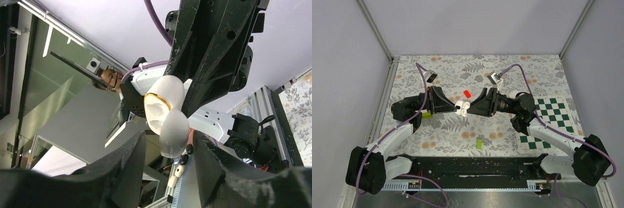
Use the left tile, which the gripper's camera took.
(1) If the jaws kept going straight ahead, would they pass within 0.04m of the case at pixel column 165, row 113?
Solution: yes
